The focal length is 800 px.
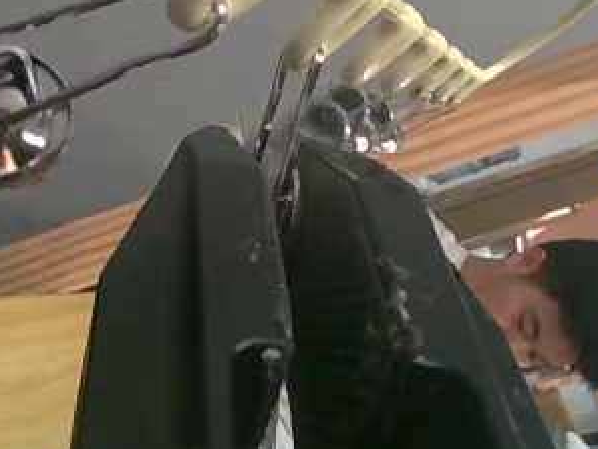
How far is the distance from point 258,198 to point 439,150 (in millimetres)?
517

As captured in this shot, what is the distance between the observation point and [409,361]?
6.5cm

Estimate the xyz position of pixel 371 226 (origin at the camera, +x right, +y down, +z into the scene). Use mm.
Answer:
(7, 0, 76)

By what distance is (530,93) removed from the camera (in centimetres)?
56.4

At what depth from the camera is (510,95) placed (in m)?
0.57

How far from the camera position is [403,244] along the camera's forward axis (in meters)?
0.07

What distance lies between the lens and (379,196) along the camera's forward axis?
0.08 metres

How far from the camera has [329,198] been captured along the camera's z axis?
0.08m

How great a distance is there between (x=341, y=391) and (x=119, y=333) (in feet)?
0.07

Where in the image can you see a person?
[566,323]

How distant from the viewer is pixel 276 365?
65 mm

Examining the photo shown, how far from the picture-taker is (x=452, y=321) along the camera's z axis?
0.228ft

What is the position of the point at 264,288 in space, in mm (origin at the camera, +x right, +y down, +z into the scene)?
(-3, 5, 67)
